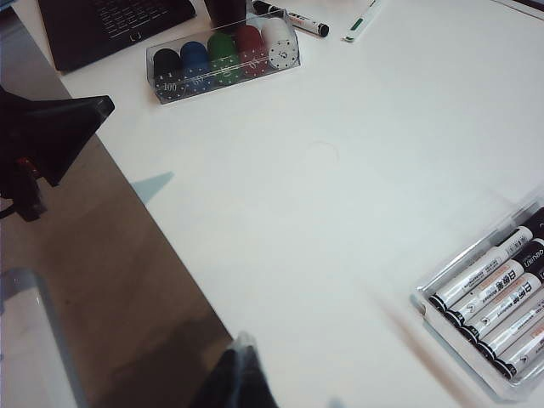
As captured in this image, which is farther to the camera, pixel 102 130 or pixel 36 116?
pixel 102 130

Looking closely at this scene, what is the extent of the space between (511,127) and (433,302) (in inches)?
8.96

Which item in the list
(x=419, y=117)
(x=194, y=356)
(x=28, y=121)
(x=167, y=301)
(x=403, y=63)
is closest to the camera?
(x=28, y=121)

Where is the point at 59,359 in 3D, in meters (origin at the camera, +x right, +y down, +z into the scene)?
(-0.221, 0.160, 0.395)

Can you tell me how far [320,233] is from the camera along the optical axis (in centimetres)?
38.7

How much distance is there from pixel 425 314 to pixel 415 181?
0.14 metres

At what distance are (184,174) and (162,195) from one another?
36 mm

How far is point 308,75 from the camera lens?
52.3 cm

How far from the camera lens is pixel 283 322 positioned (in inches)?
13.57

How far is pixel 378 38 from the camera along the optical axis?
0.54 metres

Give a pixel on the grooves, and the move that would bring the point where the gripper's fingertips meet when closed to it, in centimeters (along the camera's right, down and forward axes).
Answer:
[481, 297], offset (17.4, 3.9, 21.8)

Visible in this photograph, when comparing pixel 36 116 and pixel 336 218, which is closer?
pixel 36 116

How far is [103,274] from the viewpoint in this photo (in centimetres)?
124.0

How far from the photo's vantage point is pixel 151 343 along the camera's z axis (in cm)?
108.8

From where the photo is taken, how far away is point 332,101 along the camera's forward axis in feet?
1.60

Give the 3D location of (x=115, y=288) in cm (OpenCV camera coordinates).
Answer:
(-50.2, 26.6, 120.5)

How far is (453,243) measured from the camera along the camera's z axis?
1.178 ft

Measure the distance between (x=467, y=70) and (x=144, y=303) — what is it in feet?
3.41
